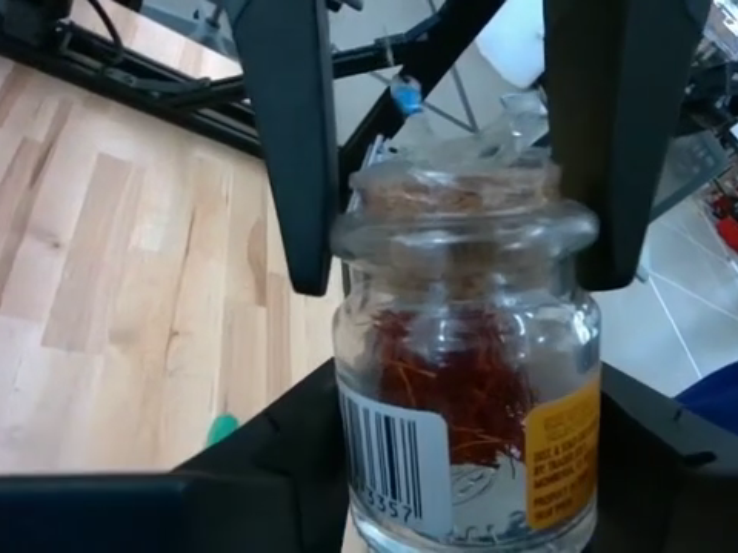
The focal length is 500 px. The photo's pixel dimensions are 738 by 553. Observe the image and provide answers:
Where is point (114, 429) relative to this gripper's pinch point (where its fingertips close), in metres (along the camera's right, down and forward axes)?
(-0.205, 0.093, 0.270)

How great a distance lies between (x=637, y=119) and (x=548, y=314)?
30mm

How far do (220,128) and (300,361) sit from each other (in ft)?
0.989

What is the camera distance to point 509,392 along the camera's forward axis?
0.063 metres

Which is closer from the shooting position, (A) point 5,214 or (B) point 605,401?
(B) point 605,401

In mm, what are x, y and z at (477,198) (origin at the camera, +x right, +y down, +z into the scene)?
(15, -10, 66)

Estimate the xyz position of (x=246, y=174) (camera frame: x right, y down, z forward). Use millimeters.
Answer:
(-146, -123, 615)

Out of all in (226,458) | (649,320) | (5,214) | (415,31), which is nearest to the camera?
(226,458)

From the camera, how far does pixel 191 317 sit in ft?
1.526

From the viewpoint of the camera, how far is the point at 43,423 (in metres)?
0.357

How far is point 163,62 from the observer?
0.622 metres

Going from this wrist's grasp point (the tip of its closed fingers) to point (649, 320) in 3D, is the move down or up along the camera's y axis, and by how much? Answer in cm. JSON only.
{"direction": "down", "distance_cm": 27.8}

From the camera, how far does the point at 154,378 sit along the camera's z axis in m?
0.415

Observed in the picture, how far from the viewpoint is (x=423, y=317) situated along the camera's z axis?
0.066 metres

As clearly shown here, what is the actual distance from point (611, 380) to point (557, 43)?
0.061m

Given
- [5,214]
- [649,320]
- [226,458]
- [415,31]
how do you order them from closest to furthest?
[226,458] < [5,214] < [415,31] < [649,320]

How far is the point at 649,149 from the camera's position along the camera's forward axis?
66 mm

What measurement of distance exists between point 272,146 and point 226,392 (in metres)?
0.407

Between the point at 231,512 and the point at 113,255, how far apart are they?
0.465m

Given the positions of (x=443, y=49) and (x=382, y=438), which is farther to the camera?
(x=443, y=49)

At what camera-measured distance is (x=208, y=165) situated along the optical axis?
58.6 centimetres

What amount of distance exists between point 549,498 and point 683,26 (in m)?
0.067

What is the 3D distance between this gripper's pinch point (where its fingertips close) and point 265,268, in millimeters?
458

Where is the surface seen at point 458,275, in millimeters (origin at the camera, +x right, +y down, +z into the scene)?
(12, 0, 65)

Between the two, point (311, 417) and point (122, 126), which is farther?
point (122, 126)

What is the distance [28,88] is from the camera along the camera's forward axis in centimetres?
50.7

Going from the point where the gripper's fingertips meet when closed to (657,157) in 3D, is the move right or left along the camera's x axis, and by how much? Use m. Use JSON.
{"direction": "right", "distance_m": 0.022}
